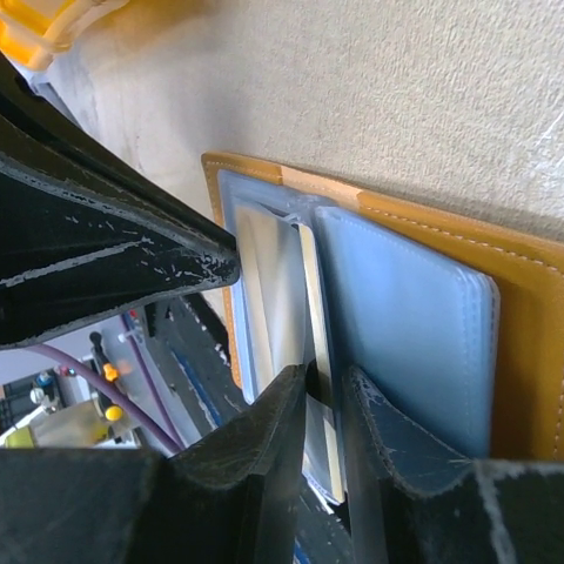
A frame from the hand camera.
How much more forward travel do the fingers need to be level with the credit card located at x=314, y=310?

The credit card located at x=314, y=310 is 1.0 cm ahead.

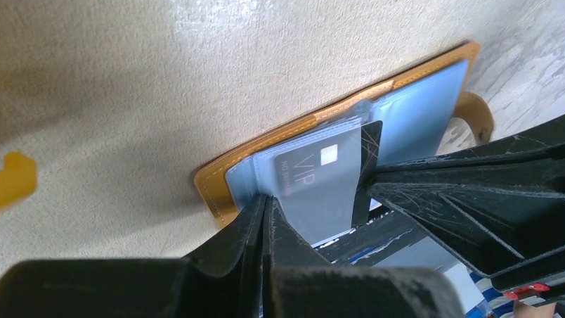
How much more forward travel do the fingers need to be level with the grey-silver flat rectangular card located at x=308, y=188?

The grey-silver flat rectangular card located at x=308, y=188 is 0.7 cm ahead.

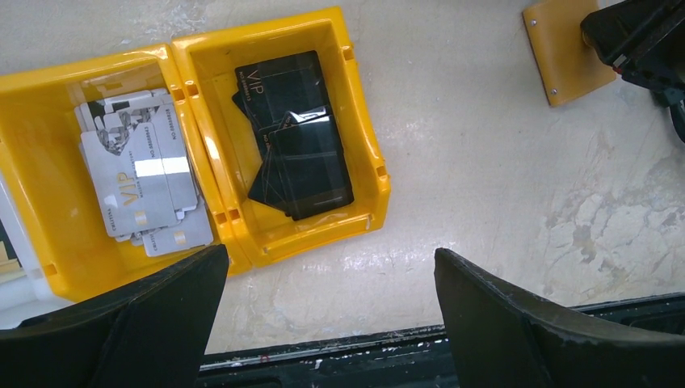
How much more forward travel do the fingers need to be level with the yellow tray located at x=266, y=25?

The yellow tray located at x=266, y=25 is 16.6 cm ahead.

